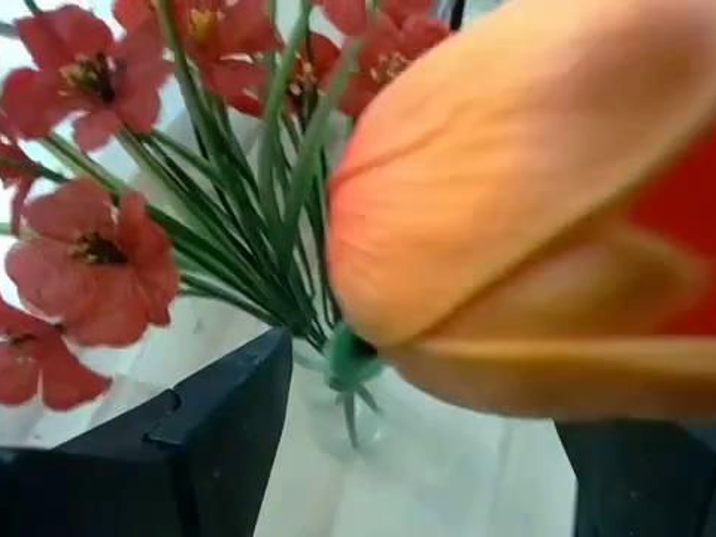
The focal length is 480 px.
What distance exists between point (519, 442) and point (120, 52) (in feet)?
0.971

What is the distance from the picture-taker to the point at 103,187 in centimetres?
12.6

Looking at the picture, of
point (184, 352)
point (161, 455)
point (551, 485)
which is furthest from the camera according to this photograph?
point (184, 352)

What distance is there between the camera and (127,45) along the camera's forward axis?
4.76 inches

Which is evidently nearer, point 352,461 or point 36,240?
point 36,240

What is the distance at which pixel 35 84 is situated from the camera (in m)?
0.122

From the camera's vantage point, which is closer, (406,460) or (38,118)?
(38,118)

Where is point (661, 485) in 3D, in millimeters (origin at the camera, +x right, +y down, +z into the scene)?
(45, 32, 68)

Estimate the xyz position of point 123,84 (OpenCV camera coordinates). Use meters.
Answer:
(-0.058, -0.046, 0.122)

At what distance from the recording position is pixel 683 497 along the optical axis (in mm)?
64

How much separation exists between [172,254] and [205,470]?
0.076m

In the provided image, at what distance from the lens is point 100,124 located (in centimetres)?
12.2

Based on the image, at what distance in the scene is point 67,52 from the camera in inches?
4.79

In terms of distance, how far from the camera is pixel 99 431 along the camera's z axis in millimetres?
62

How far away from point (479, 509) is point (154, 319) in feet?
0.792

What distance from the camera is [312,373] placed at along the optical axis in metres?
0.337

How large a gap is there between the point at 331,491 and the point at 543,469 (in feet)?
0.437
